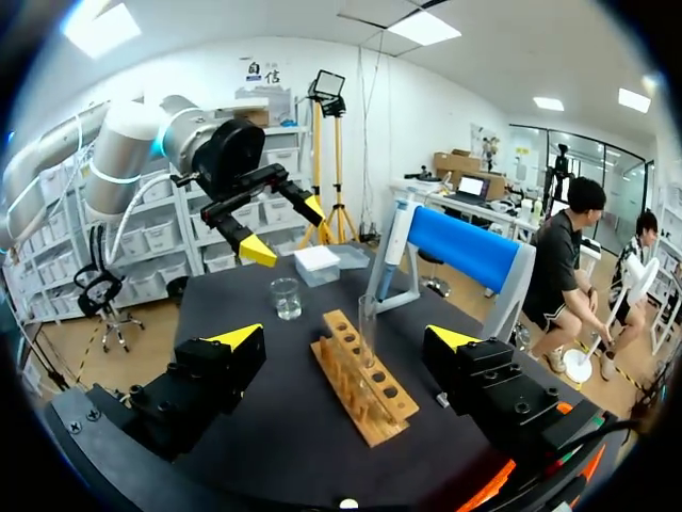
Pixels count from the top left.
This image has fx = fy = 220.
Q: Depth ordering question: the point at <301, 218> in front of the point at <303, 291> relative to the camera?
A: No.
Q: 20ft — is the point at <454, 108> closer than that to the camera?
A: Yes.
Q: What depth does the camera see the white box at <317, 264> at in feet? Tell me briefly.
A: The depth is 2.1ft.
